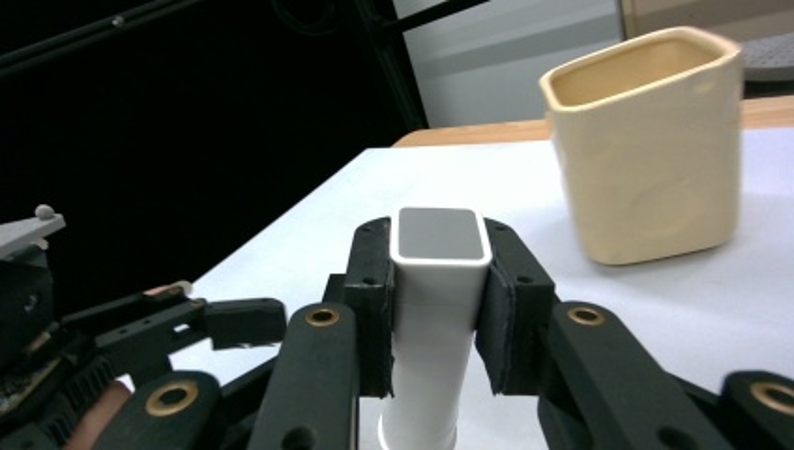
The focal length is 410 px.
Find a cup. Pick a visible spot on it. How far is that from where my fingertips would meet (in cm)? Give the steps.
Where the fingertips would meet: at (428, 248), depth ~ 11.2 cm
Cup: at (643, 98), depth ~ 18.3 cm
Forward = object depth - fingertip depth = 18.3 - 11.2 = 7.1 cm
Right of the fingertips ~ 10.3 cm
Down from the fingertips ~ -6.4 cm
Straight-line distance = sqrt(forward**2 + right**2 + down**2) = sqrt(7.1**2 + 10.3**2 + (-6.4)**2) = 14.1 cm
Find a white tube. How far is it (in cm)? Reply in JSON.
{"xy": [439, 246], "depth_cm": 8.8}
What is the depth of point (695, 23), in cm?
111.7
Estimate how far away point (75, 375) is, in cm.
16.5
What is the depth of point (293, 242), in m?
0.479
